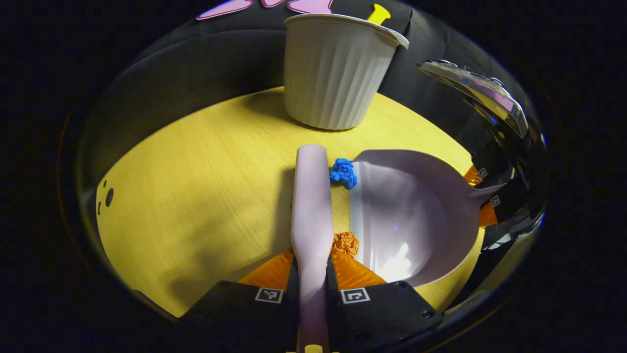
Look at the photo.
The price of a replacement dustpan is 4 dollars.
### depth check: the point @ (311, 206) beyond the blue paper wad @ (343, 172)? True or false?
false

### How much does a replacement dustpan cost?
4 dollars

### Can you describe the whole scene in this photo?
A fisheye view shows a yellow wooden tabletop with a pale ribbed bin standing at the back. In front are a pale dustpan, a blue crumpled wad and an orange crumpled wad. A gripper with orange fingers reaches in from the bottom around a pale handle-like tool.

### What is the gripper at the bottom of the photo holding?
A pale pinkish tool

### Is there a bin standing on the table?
Yes, there is a bin on the table.

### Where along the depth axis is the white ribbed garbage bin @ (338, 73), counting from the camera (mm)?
approximately 165 mm

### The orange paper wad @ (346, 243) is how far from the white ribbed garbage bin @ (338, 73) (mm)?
approximately 236 mm

